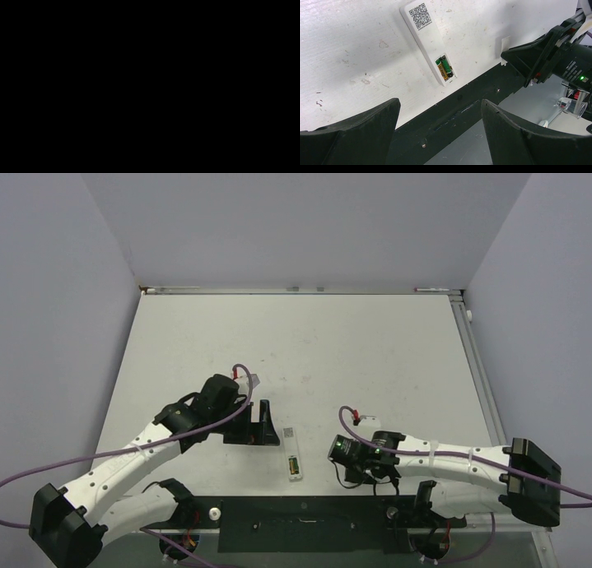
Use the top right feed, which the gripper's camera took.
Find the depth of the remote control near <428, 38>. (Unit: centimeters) Approx. 22.5 cm.
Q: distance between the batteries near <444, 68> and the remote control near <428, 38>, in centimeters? Approx. 6.3 cm.
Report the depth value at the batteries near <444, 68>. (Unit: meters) Approx. 0.265 m.
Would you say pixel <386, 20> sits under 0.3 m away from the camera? Yes.
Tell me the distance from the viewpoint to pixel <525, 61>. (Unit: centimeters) Approx. 28.1 cm.
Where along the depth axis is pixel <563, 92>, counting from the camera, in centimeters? Approx. 75.5 cm.
